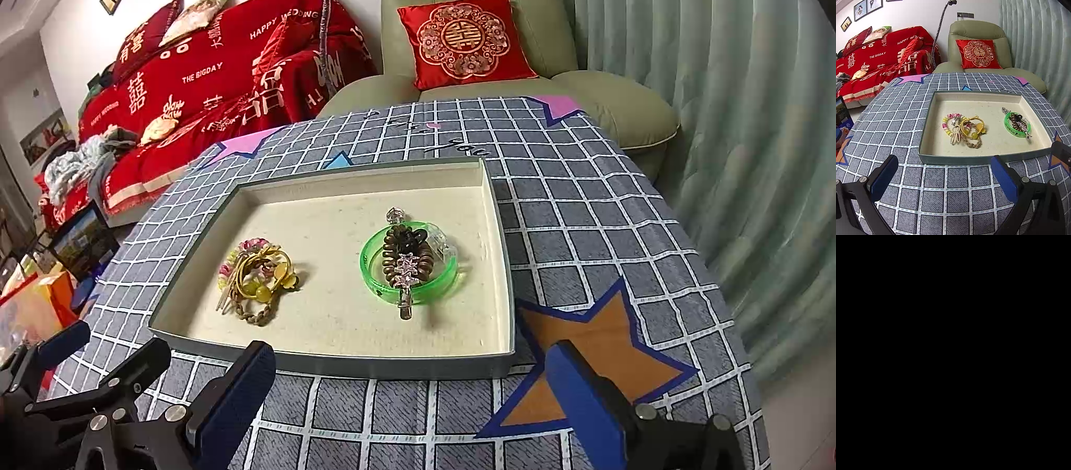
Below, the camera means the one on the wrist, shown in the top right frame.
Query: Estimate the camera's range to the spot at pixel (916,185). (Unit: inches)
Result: Maybe 6.1 in.
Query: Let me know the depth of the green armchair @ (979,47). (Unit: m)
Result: Somewhere near 0.962 m.
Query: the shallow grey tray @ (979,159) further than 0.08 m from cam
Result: Yes
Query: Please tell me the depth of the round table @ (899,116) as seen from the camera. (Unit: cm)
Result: Looks like 29.4 cm.
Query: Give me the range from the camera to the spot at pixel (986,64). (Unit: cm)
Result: 97.5 cm.
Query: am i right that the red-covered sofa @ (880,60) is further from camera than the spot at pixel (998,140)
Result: Yes
